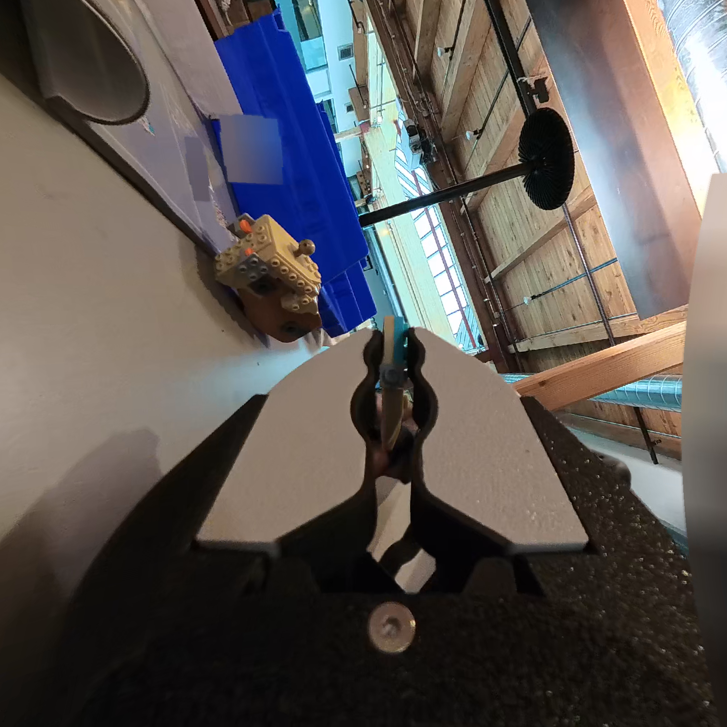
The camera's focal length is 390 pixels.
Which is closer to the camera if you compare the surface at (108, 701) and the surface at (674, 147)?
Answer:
The surface at (108, 701).
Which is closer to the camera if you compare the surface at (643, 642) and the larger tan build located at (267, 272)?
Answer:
The surface at (643, 642).
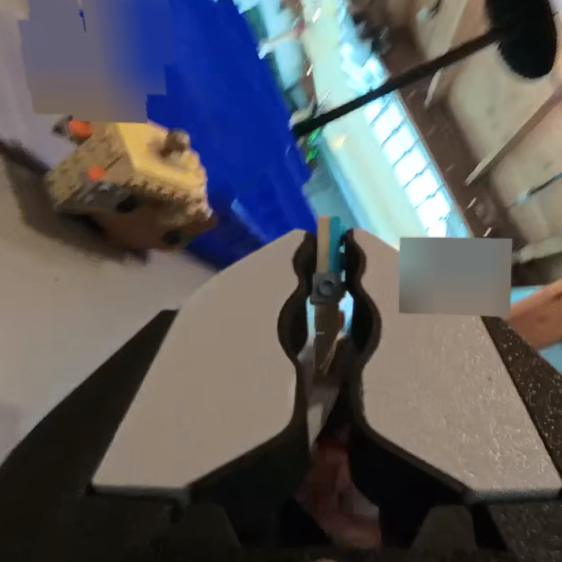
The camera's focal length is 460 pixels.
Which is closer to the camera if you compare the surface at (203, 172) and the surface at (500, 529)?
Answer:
The surface at (500, 529).
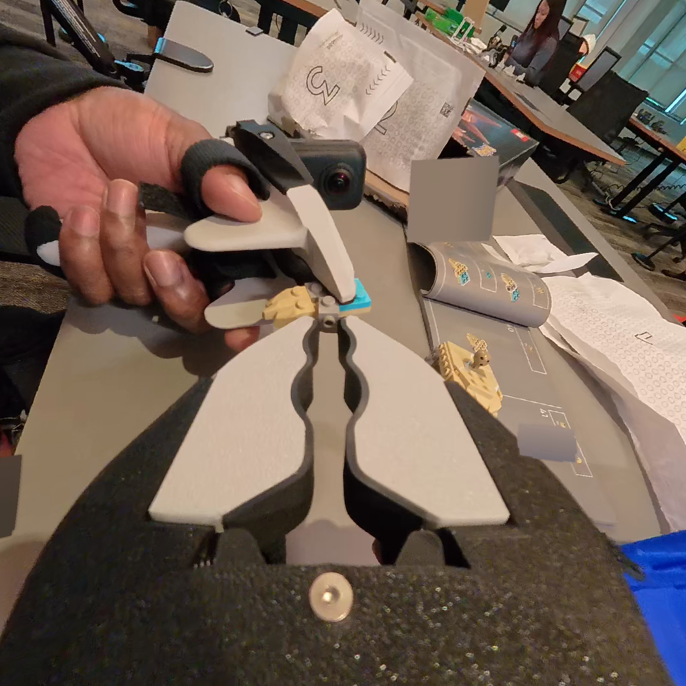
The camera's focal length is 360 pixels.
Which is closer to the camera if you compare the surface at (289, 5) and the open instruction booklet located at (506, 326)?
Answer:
The open instruction booklet located at (506, 326).
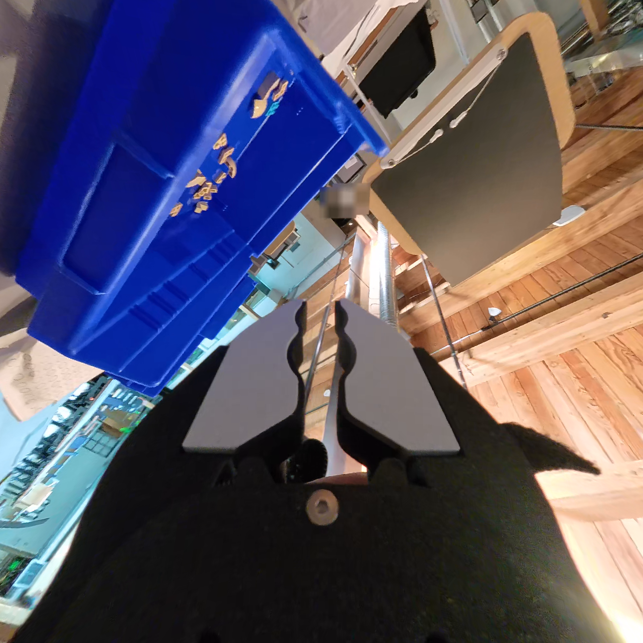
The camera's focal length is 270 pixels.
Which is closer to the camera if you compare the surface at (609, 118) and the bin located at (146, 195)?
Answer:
The bin located at (146, 195).
